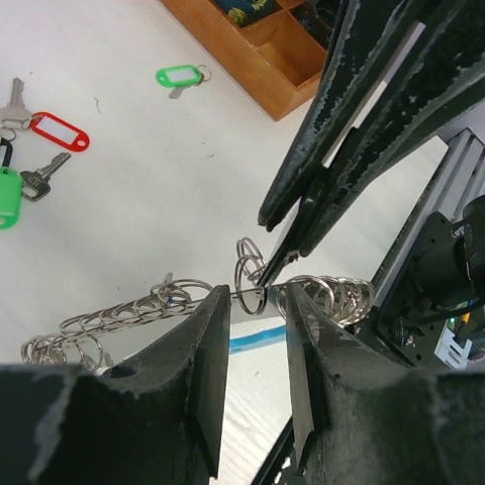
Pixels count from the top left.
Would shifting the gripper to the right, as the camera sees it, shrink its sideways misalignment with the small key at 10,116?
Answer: no
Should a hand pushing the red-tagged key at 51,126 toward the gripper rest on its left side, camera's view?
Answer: yes
